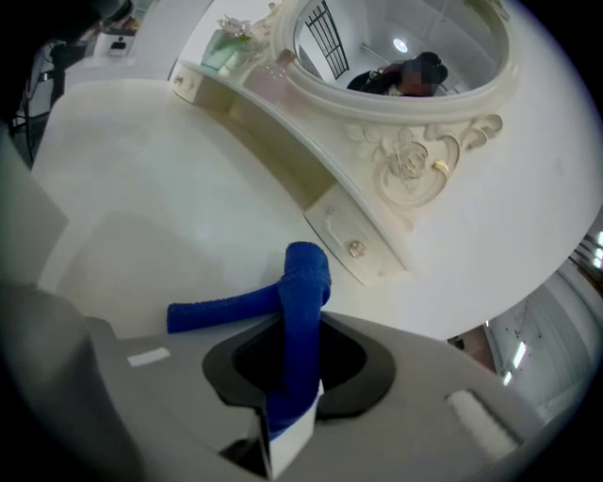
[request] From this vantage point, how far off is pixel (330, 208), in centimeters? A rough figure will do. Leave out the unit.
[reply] 19
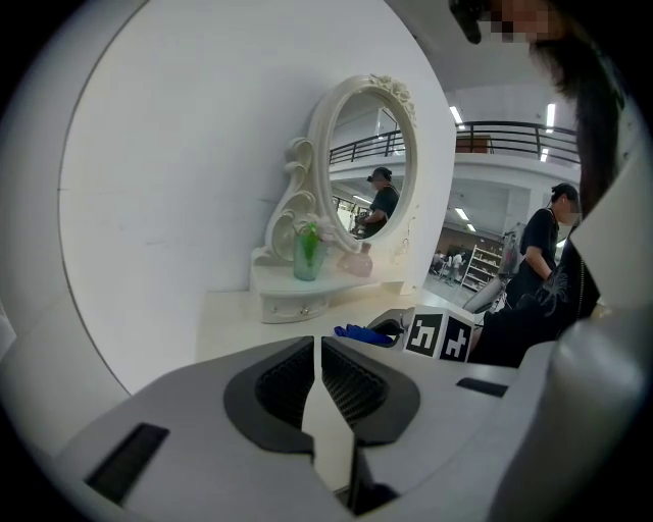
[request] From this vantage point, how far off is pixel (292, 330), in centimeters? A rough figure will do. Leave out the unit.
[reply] 31
